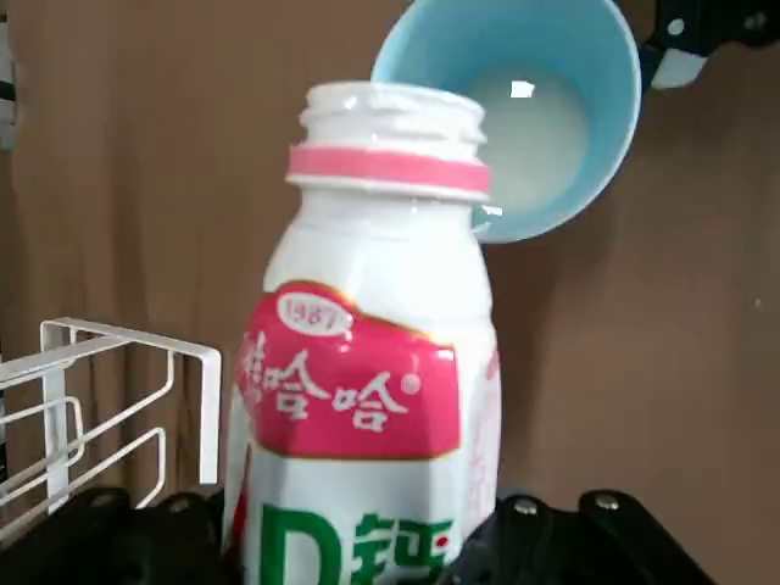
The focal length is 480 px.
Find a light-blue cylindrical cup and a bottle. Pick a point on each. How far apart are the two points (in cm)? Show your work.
Light-blue cylindrical cup: at (447, 45), depth ≈ 16.2 cm
Bottle: at (363, 432), depth ≈ 7.6 cm
Gap in the image plane ≈ 11.1 cm
Depth gap = 16.2 - 7.6 = 8.6 cm
Total distance = √(gap in the image plane² + depth gap²) = √(11.1² + 8.6²) = 14.0 cm
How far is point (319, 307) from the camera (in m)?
0.078
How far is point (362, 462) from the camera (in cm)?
7.7
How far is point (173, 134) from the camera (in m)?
0.266
